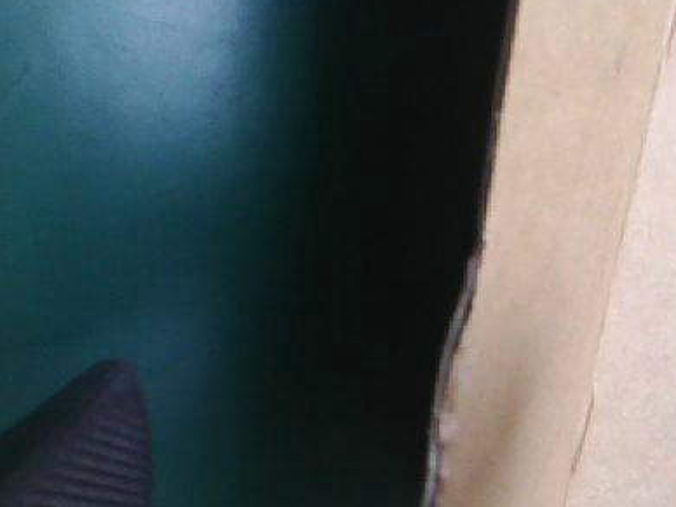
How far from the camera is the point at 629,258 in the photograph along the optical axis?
17.9 cm

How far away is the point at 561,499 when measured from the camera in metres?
0.187

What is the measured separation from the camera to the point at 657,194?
0.177 metres

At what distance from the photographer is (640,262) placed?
0.181 m

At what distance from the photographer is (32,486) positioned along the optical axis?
0.092 m

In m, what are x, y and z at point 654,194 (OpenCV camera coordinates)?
(0.066, -0.012, 0.177)

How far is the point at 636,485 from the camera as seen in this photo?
0.198 m

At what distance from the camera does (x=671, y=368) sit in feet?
0.632

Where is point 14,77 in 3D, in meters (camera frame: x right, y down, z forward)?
(-0.049, -0.027, 0.136)

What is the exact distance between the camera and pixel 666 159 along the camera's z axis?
0.574 feet

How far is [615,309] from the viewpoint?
18.2 cm
